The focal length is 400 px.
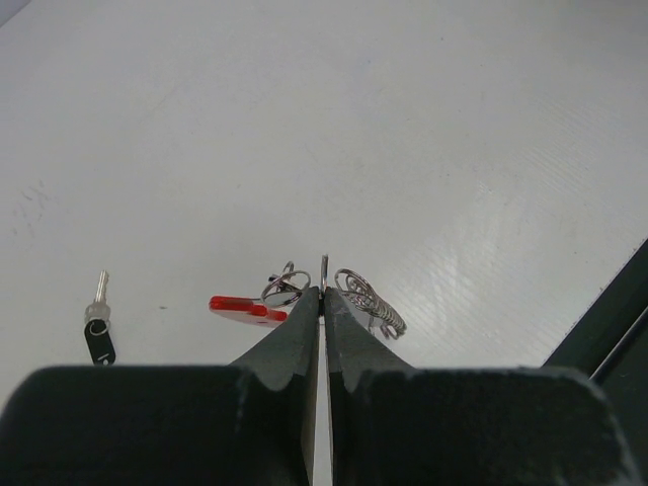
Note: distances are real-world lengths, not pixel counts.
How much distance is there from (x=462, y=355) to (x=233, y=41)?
1.307ft

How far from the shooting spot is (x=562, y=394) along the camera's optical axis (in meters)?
0.032

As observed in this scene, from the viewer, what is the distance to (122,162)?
41.3cm

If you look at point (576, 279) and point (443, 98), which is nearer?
point (576, 279)

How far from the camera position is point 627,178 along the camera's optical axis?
0.340m

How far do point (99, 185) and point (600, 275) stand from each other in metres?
0.476

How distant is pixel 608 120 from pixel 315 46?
292mm

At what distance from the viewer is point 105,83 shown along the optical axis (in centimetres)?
44.4

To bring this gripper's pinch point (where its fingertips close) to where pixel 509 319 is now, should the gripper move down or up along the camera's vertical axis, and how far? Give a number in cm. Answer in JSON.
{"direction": "down", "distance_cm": 4.0}

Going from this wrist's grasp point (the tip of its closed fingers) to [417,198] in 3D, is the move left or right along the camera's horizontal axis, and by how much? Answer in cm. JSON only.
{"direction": "right", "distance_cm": 8.4}

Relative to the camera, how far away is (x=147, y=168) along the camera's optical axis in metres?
0.407

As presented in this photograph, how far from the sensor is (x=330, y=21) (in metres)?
0.426

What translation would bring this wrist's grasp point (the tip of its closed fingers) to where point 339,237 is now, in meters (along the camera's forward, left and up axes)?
(0.211, -0.014, 0.028)

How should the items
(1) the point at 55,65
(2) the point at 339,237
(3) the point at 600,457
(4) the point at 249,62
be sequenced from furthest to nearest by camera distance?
(1) the point at 55,65, (4) the point at 249,62, (2) the point at 339,237, (3) the point at 600,457

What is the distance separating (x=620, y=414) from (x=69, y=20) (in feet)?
2.268

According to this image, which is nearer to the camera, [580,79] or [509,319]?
[509,319]

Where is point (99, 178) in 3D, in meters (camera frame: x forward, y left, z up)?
(0.411, 0.236, 0.074)

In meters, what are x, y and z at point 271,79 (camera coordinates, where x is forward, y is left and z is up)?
(0.416, 0.057, 0.178)

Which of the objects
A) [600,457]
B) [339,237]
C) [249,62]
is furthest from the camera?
[249,62]

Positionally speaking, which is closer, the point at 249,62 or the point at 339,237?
the point at 339,237

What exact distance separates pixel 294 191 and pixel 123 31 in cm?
30.1

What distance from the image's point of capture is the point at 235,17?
0.445 m

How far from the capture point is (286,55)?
16.60 inches

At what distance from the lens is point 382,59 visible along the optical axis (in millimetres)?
405

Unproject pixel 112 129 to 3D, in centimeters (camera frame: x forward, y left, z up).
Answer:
(42.6, 23.1, 13.0)

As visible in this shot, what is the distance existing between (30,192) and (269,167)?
0.860ft

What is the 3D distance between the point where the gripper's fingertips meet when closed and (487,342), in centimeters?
22.3
